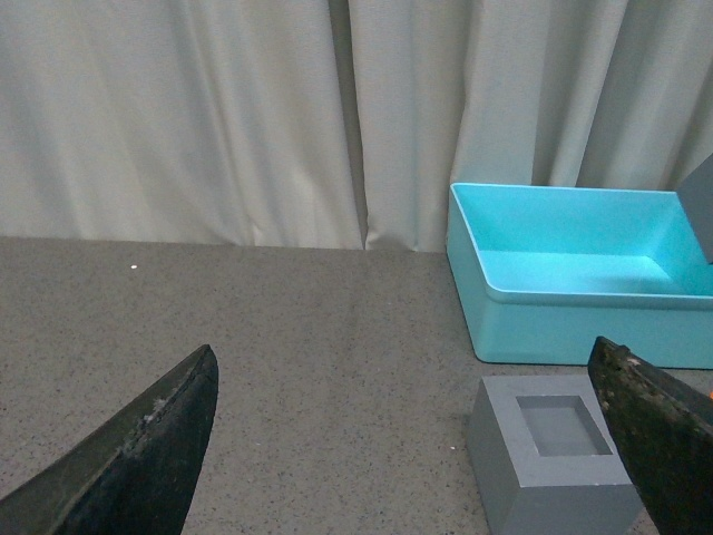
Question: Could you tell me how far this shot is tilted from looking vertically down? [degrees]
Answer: about 58 degrees

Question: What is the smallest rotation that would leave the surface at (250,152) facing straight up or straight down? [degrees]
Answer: about 90 degrees

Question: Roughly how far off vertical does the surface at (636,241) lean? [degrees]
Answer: about 0 degrees

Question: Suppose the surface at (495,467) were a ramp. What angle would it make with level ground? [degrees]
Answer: about 89 degrees

